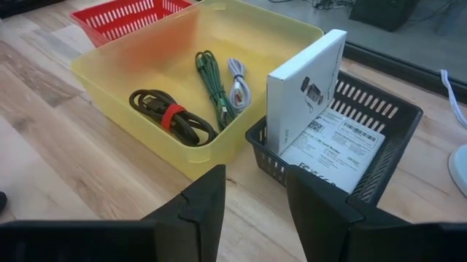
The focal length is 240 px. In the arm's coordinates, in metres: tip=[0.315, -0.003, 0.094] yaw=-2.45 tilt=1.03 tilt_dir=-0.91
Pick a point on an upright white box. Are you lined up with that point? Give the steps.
Upright white box: at (306, 86)
Spot straight below the gripper: (239, 240)
Gap right in the picture ≈ 0.056 m
Gap up in the picture ≈ 0.110 m
Picture right, in the arm's axes = (cos(yaw), sin(yaw)) = (cos(-2.45), sin(-2.45)) = (-0.770, -0.638)
Picture up, in the arm's axes = (-sin(yaw), cos(yaw)) = (0.638, -0.770)
Move = gap right * picture right + gap up * picture up = 0.056 * (-0.770, -0.638) + 0.110 * (0.638, -0.770) = (0.027, -0.120) m
New position = tip + move = (0.315, -0.003) + (0.027, -0.120) = (0.342, -0.123) m
Length of the move = sqrt(0.027^2 + (-0.120)^2) = 0.123 m
Lined up (within 0.02 m)? 0.123 >= 0.02, so no
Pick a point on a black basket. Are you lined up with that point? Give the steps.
Black basket: at (398, 124)
Spot straight below the gripper: (239, 240)
Gap right in the picture ≈ 0.169 m
Gap up in the picture ≈ 0.109 m
Picture right, in the arm's axes = (cos(yaw), sin(yaw)) = (cos(-2.45), sin(-2.45)) = (-0.770, -0.638)
Picture up, in the arm's axes = (-sin(yaw), cos(yaw)) = (0.638, -0.770)
Move = gap right * picture right + gap up * picture up = 0.169 * (-0.770, -0.638) + 0.109 * (0.638, -0.770) = (-0.061, -0.192) m
New position = tip + move = (0.315, -0.003) + (-0.061, -0.192) = (0.254, -0.195) m
Length of the move = sqrt((-0.061)^2 + (-0.192)^2) = 0.201 m
Lined up (within 0.02 m)? 0.201 >= 0.02, so no
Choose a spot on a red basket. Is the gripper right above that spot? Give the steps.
Red basket: at (128, 14)
Spot straight below the gripper: (239, 240)
Gap right in the picture ≈ -0.181 m
Gap up in the picture ≈ 0.339 m
Picture right, in the arm's axes = (cos(yaw), sin(yaw)) = (cos(-2.45), sin(-2.45)) = (-0.770, -0.638)
Picture up, in the arm's axes = (-sin(yaw), cos(yaw)) = (0.638, -0.770)
Move = gap right * picture right + gap up * picture up = -0.181 * (-0.770, -0.638) + 0.339 * (0.638, -0.770) = (0.356, -0.146) m
New position = tip + move = (0.315, -0.003) + (0.356, -0.146) = (0.671, -0.149) m
Length of the move = sqrt(0.356^2 + (-0.146)^2) = 0.385 m
Lined up (within 0.02 m)? 0.385 >= 0.02, so no
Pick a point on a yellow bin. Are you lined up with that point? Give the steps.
Yellow bin: at (117, 80)
Spot straight below the gripper: (239, 240)
Gap right in the picture ≈ -0.153 m
Gap up in the picture ≈ 0.181 m
Picture right, in the arm's axes = (cos(yaw), sin(yaw)) = (cos(-2.45), sin(-2.45)) = (-0.770, -0.638)
Picture up, in the arm's axes = (-sin(yaw), cos(yaw)) = (0.638, -0.770)
Move = gap right * picture right + gap up * picture up = -0.153 * (-0.770, -0.638) + 0.181 * (0.638, -0.770) = (0.233, -0.042) m
New position = tip + move = (0.315, -0.003) + (0.233, -0.042) = (0.548, -0.045) m
Length of the move = sqrt(0.233^2 + (-0.042)^2) = 0.237 m
Lined up (within 0.02 m)? 0.237 >= 0.02, so no
